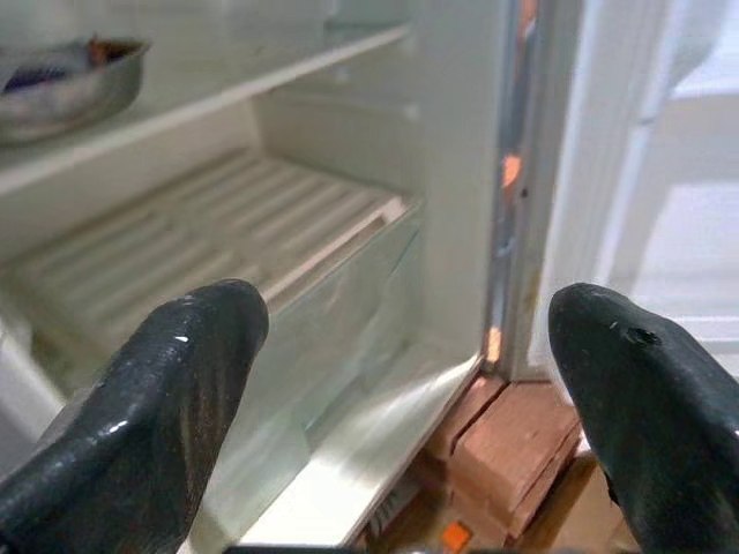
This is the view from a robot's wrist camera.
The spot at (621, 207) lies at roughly 365 mm from the camera.
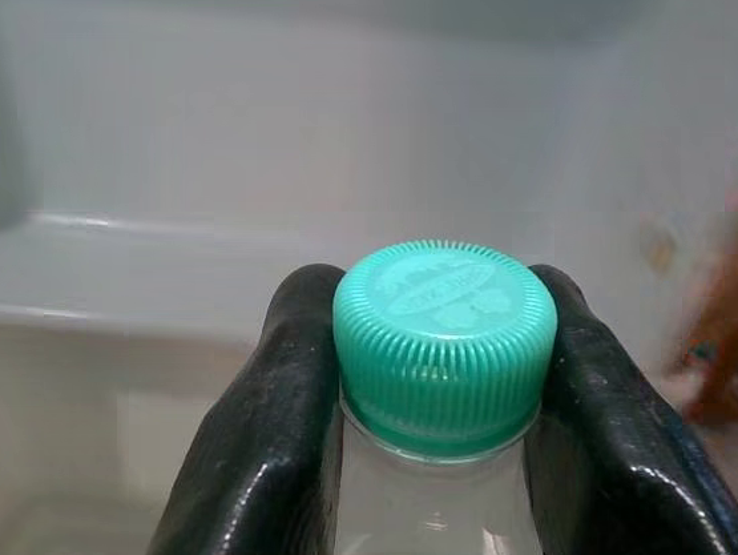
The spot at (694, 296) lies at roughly 165 mm from the camera.
